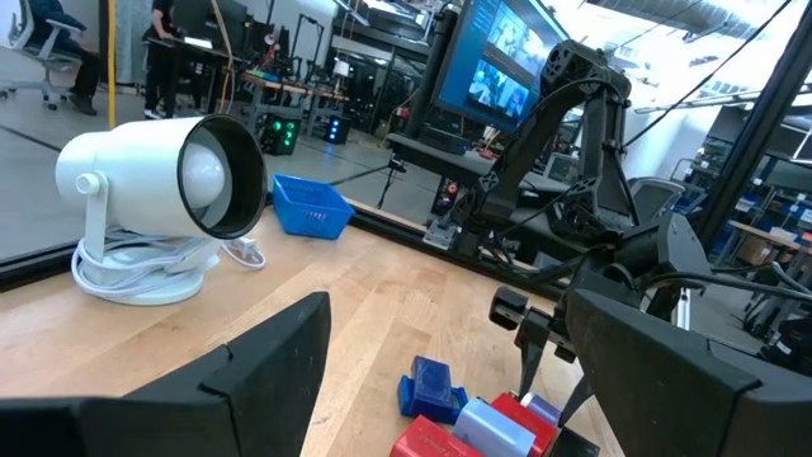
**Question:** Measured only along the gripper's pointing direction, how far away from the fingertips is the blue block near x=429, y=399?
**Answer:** 17.3 cm ahead.

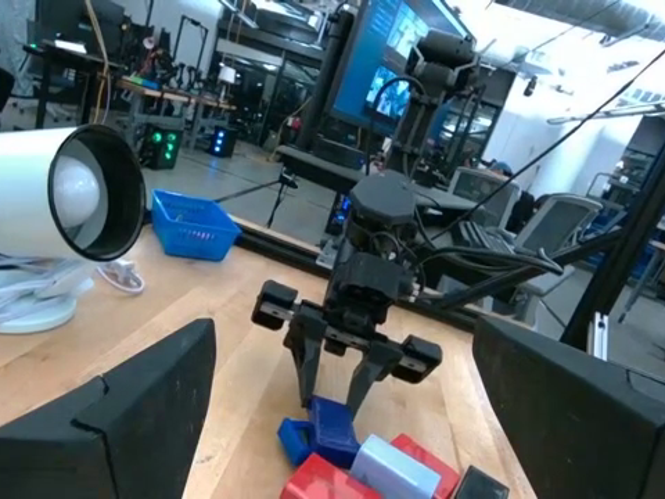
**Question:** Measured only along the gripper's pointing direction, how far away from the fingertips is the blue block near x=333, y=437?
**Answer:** 17.2 cm ahead.

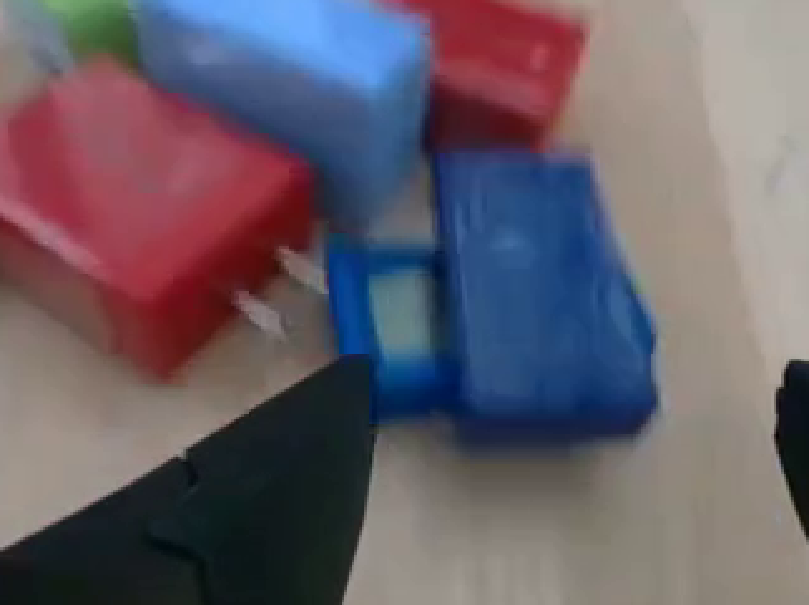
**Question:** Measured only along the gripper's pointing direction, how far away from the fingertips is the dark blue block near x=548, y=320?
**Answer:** 3.6 cm ahead.

